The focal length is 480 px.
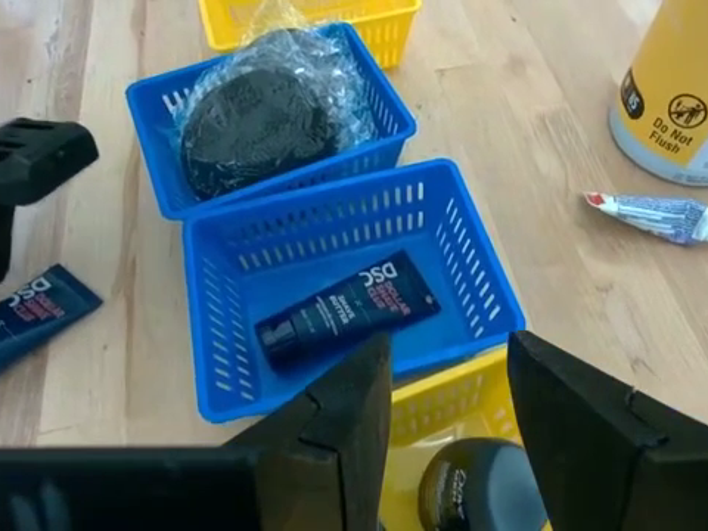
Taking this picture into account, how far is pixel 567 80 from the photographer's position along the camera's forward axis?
37.4 cm

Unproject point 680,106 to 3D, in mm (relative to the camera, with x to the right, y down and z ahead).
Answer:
(202, -98, 275)

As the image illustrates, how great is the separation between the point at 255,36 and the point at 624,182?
0.270 m

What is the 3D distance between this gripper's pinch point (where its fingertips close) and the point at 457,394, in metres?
0.129

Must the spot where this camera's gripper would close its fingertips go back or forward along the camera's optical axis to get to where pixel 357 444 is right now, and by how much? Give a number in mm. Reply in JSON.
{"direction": "back", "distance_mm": 40}

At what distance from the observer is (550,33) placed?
40.3 centimetres

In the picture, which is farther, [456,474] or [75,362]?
[75,362]

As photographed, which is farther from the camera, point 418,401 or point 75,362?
point 75,362

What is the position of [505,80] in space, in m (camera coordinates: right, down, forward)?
(0.123, -0.151, 0.378)

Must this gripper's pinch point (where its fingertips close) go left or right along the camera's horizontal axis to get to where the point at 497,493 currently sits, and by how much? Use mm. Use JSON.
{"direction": "right", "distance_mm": 21}

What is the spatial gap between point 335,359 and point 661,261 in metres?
0.217

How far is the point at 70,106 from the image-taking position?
1.285 feet

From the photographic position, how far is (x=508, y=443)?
5.86 inches

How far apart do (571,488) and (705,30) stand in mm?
284

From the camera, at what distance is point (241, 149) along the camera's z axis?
0.961ft

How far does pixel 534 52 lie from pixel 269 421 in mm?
418

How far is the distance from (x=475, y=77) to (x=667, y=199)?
178 millimetres

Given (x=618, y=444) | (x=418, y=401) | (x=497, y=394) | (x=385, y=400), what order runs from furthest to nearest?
(x=497, y=394), (x=418, y=401), (x=385, y=400), (x=618, y=444)

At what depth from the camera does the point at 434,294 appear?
0.949 ft

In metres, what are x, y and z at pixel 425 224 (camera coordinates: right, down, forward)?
(0.046, -0.026, 0.301)

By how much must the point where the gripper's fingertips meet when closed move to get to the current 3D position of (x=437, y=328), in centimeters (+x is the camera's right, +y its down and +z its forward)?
(2.8, 1.8, 17.1)

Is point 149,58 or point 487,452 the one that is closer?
point 487,452

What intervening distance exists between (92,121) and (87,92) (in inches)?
1.37

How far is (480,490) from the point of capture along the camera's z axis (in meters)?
0.143

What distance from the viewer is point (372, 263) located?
0.301 metres

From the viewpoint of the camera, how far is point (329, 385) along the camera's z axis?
77mm

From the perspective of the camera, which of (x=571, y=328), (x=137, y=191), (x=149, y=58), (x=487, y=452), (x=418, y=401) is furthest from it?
(x=149, y=58)
